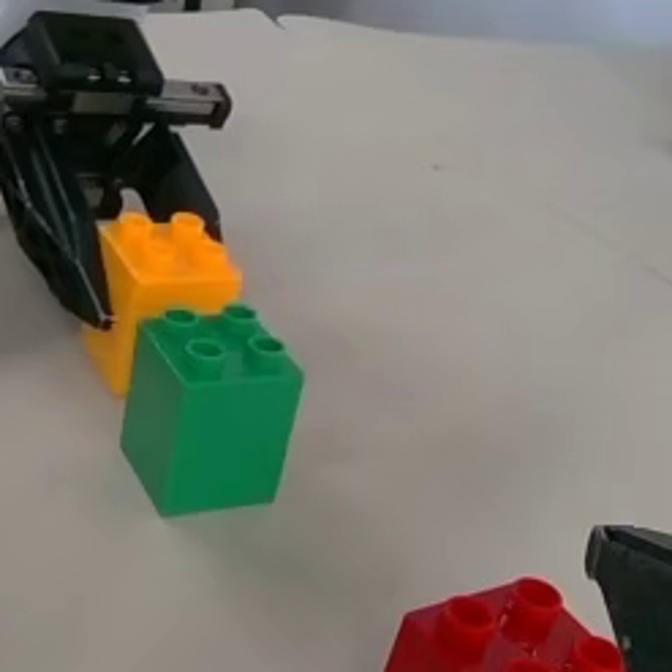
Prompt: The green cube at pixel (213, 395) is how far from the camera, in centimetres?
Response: 25.0 centimetres.

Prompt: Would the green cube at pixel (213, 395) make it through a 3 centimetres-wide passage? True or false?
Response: False.

